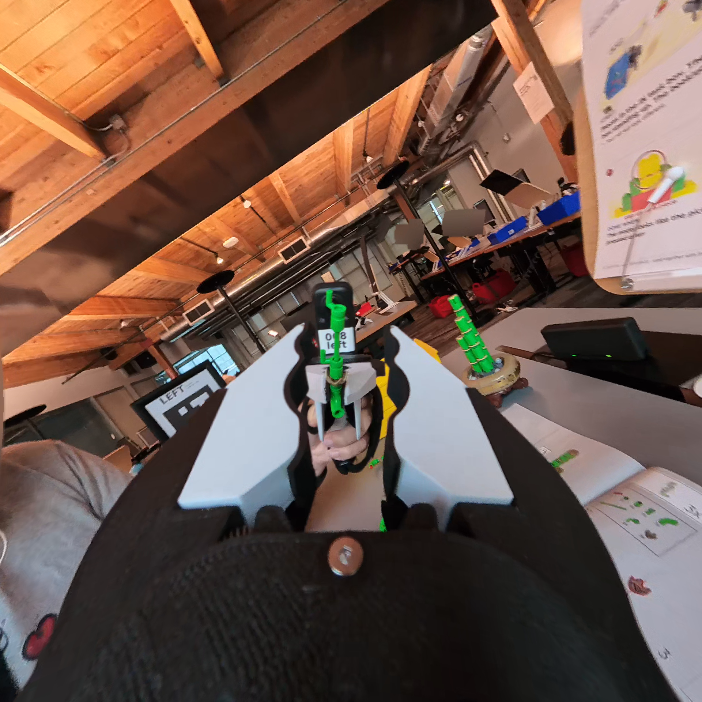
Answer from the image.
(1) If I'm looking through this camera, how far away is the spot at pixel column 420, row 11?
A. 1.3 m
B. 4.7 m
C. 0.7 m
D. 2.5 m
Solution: D
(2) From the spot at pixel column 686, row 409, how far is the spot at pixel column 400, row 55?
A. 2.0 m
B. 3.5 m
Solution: B
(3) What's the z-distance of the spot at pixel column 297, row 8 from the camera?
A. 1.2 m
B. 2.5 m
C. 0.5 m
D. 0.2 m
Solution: B
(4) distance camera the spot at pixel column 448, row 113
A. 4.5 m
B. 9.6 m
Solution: A
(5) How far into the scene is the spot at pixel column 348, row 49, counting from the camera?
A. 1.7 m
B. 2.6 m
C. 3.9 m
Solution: B
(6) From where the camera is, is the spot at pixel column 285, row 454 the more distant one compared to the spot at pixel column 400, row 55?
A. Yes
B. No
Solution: B
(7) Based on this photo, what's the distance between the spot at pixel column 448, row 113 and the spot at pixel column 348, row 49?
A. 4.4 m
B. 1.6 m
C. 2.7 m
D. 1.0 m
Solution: C
